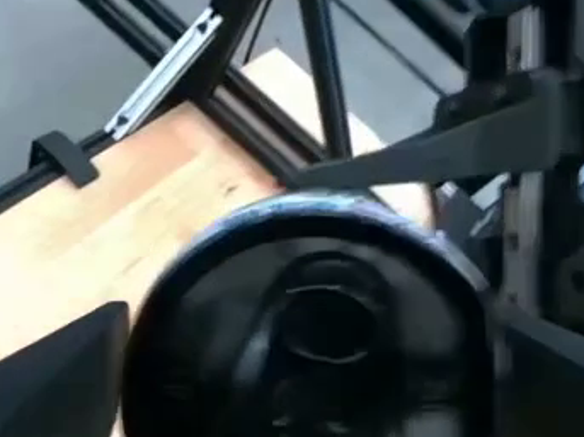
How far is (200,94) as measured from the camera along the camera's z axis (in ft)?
1.94

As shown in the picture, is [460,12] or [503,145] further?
[460,12]

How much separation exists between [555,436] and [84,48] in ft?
4.89

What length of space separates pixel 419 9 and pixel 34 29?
96.9 centimetres

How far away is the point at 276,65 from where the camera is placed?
0.68m

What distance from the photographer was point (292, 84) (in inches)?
26.49

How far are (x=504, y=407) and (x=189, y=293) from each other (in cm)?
6.2

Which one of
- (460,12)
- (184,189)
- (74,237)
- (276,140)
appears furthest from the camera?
(460,12)

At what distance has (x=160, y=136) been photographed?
21.66 inches

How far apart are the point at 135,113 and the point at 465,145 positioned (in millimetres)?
434

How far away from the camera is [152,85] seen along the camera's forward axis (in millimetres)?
545

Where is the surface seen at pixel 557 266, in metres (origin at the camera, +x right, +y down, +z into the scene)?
(0.082, 0.015, 0.176)

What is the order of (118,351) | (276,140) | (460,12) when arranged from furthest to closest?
(460,12) → (276,140) → (118,351)

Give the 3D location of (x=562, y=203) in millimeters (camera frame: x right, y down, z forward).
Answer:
(82, -5, 173)

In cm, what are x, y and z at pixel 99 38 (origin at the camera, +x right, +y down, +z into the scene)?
(-50.8, -47.5, 142.6)

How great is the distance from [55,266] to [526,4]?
374mm

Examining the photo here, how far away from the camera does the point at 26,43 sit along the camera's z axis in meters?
1.30

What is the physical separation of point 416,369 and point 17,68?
137.1 cm

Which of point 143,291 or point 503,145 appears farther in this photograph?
point 143,291

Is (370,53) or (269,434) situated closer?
(269,434)

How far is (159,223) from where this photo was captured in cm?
49.4

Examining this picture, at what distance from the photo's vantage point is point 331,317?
114mm

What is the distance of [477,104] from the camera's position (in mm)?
187
